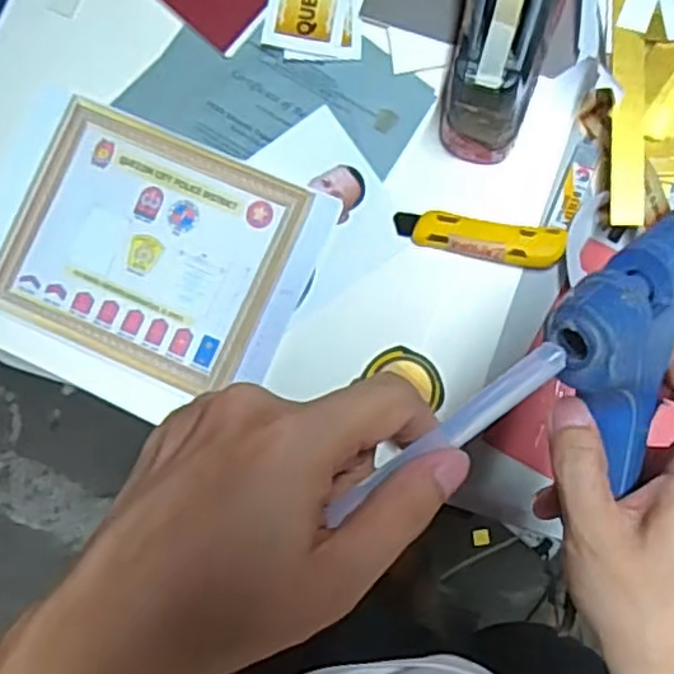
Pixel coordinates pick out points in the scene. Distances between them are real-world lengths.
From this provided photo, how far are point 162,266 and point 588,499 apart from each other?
50.6 centimetres

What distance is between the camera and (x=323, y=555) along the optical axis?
230 millimetres

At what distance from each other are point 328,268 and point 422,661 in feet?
1.094

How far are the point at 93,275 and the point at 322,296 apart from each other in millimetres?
209

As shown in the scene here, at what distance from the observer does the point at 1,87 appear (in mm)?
775

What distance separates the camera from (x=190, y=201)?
71.7 cm

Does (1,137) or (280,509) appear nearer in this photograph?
(280,509)

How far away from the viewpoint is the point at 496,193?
666 millimetres

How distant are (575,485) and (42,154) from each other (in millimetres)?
624

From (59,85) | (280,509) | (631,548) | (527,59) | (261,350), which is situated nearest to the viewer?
(280,509)

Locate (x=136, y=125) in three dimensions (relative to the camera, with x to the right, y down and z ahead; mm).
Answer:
(-178, -189, 741)

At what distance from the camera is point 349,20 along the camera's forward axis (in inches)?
27.97

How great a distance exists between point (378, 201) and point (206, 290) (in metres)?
0.169

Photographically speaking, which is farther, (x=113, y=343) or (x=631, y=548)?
(x=113, y=343)

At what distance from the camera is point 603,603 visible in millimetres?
290

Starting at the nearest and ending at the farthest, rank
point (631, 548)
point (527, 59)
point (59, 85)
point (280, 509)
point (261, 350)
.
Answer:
point (280, 509)
point (631, 548)
point (527, 59)
point (261, 350)
point (59, 85)

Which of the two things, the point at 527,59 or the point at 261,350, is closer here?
the point at 527,59

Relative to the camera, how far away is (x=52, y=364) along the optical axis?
716mm

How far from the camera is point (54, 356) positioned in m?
0.717

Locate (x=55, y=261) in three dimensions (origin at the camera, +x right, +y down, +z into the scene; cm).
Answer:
(-24.9, -6.5, 73.4)

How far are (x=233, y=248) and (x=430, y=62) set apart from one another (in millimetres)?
237

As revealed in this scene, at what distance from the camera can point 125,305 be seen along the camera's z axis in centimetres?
71.2

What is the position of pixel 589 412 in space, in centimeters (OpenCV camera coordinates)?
(10.4, 3.1, 30.6)
